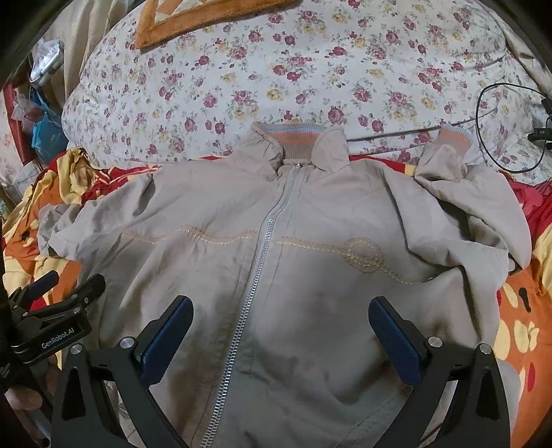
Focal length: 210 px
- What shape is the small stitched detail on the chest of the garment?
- The stitched detail is a rounded oval loop.
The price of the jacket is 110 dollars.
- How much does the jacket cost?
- The jacket costs 110 dollars.
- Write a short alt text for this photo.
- A robot gripper's black fingers reach toward a zip-up jacket spread out on colourful fabric.
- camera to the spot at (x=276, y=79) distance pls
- Close to 281mm.
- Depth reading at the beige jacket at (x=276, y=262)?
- Maybe 167mm.
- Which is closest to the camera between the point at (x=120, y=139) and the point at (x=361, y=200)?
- the point at (x=361, y=200)
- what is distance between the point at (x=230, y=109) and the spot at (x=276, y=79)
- About 93mm apart.
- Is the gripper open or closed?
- The gripper is open, with a wide gap between its fingers.
